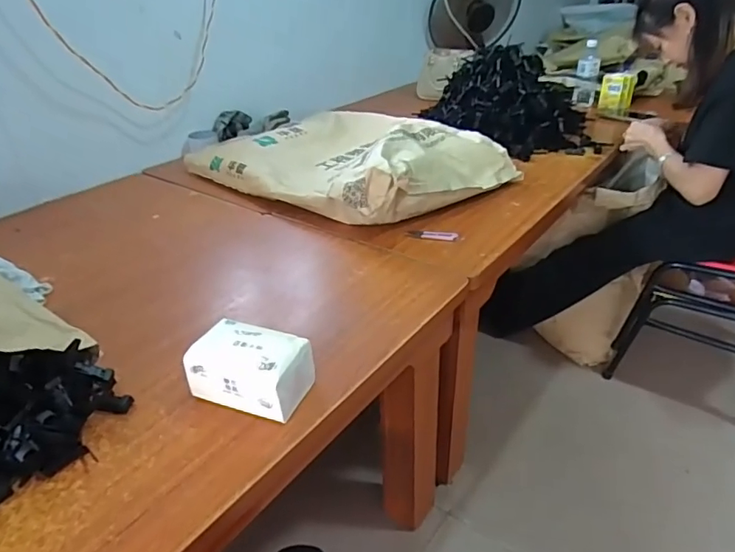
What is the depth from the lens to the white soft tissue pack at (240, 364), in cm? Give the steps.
Edge pixels: (186, 350), (311, 387)
True size parallel to the image plane ≈ 16.2 cm
Apparent size = √((311 − 186)² + (387 − 350)²) = 130 px
Focal length ≈ 520 px
Distance from the camera = focal length × true size ÷ apparent size = 520 × 16.2 ÷ 130 = 64.8 cm
